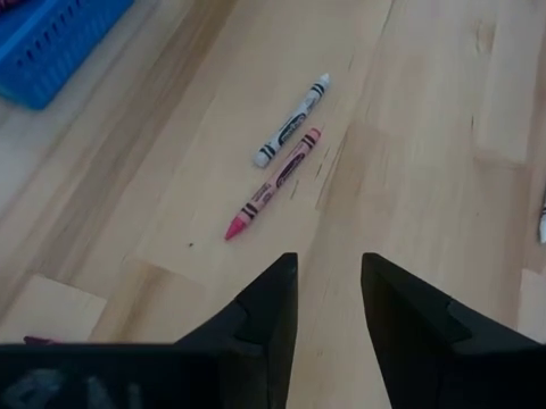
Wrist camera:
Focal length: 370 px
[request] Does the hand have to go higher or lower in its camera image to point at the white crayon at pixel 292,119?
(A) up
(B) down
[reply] (A)
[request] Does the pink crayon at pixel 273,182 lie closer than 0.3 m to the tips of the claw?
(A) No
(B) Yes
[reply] (B)
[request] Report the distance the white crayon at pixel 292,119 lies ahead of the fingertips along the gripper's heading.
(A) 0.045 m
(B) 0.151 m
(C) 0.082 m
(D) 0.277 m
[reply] (B)
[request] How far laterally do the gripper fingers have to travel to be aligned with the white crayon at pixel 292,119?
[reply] Left: 0.017 m.
